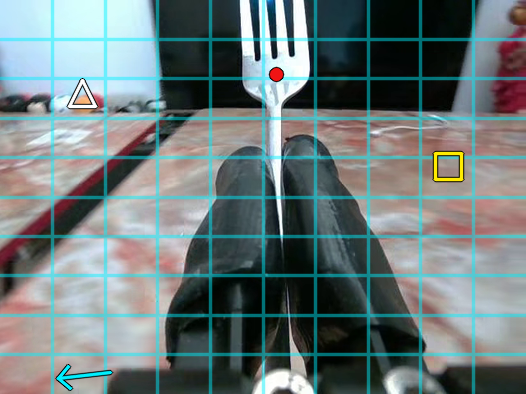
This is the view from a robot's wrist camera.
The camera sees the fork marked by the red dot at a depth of 10.9 centimeters.
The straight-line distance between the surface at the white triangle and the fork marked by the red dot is 130.9 centimeters.
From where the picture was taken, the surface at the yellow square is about 46.1 centimeters away.
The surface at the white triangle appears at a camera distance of 118.4 centimeters.
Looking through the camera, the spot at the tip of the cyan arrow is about 18.9 centimeters away.
